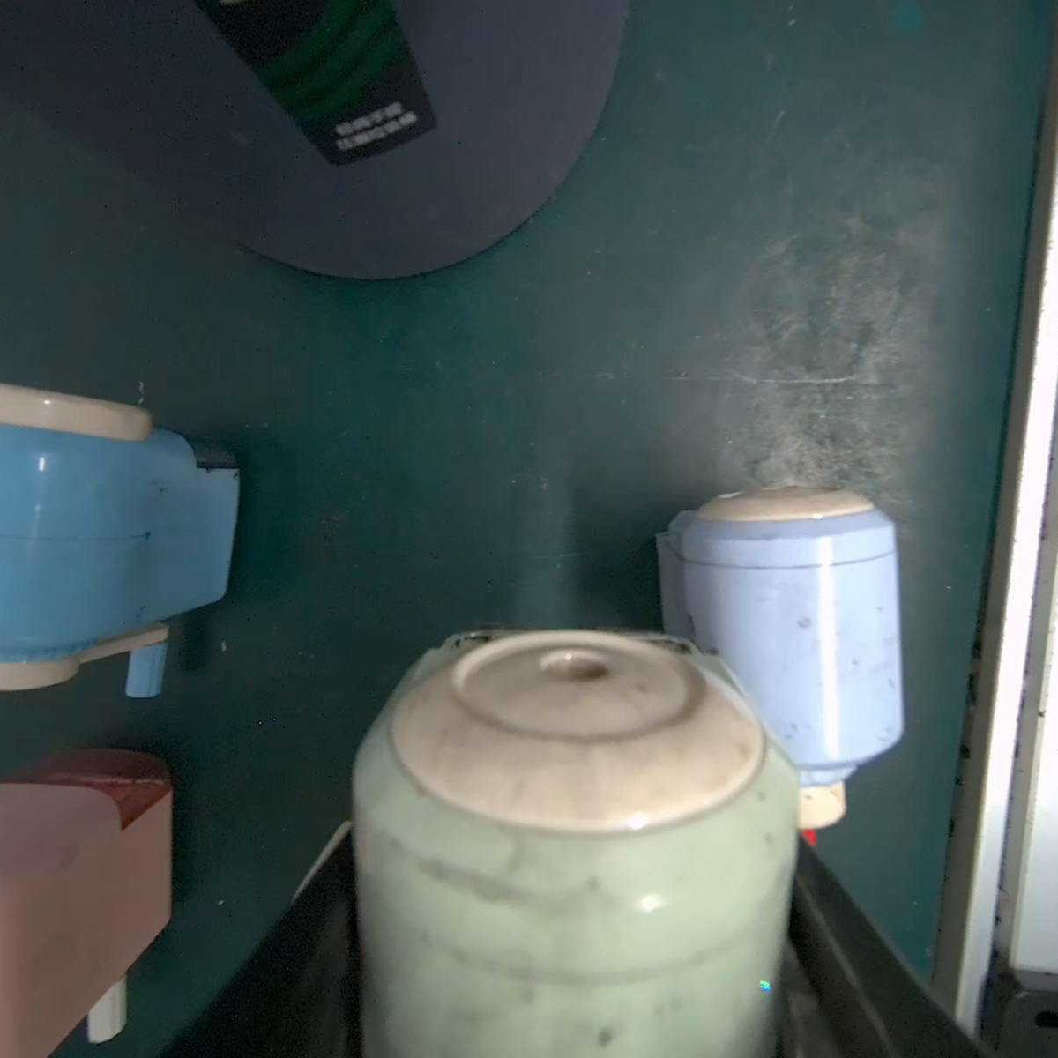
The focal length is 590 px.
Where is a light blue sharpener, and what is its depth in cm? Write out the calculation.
Pixel: (63, 516)
Opposite edges: (37, 686), (80, 398)
Apparent size = sqrt((80 - 37)^2 + (686 - 398)^2) = 291 px
Real size: about 8.0 cm
Distance = focal length * real size / apparent size = 590 * 8.0 / 291 = 16.2 cm
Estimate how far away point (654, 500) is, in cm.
22.9
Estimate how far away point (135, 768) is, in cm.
22.5
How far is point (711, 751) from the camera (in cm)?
6.7
